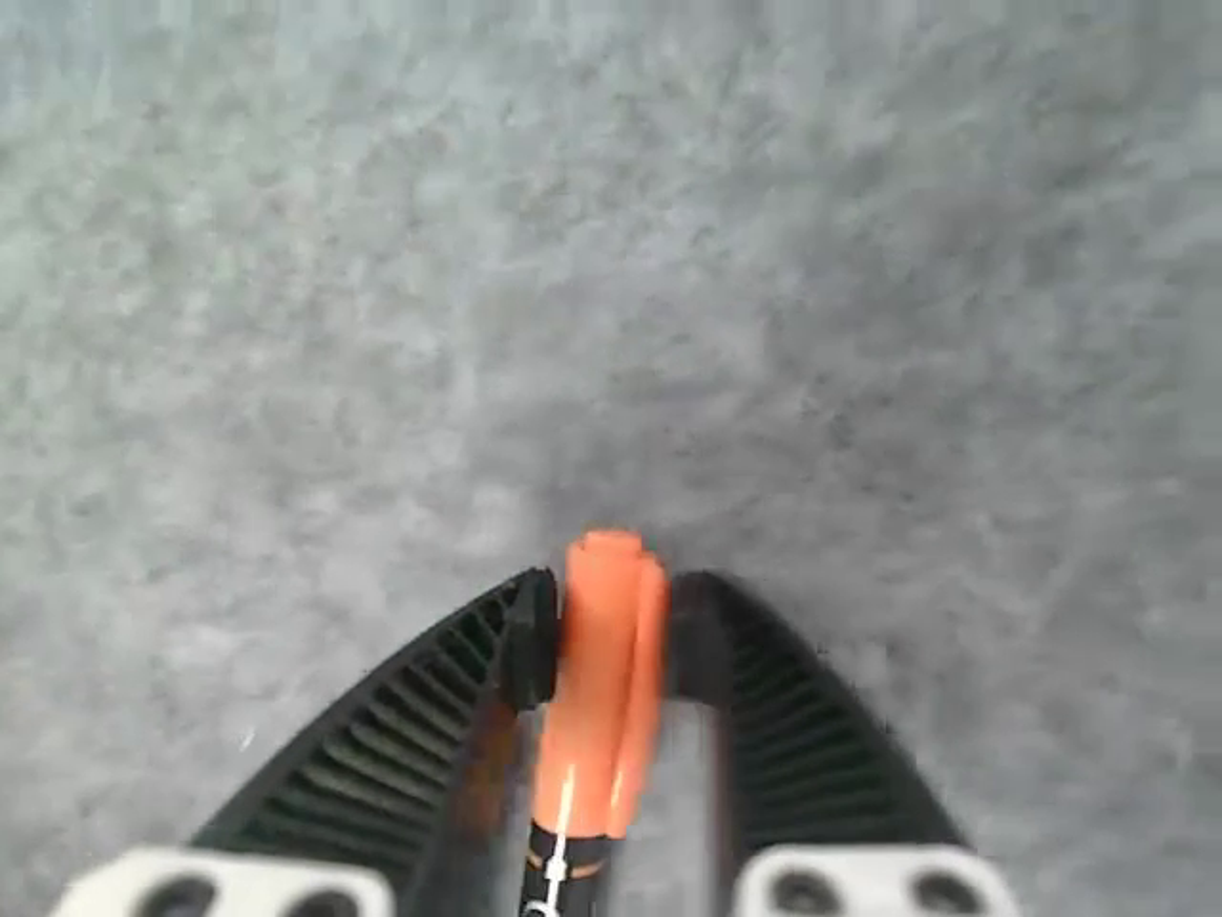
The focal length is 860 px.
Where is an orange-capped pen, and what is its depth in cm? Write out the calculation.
Location: (598, 707)
Edges: (544, 719), (654, 735)
Size in pixels = sqrt((654 - 544)^2 + (735 - 719)^2) = 111 px
True size: about 1.7 cm
Distance = focal length * true size / size in pixels = 860 * 1.7 / 111 = 13.2 cm
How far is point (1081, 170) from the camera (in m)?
0.125
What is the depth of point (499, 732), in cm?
10.8
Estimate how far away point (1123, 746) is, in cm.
13.3
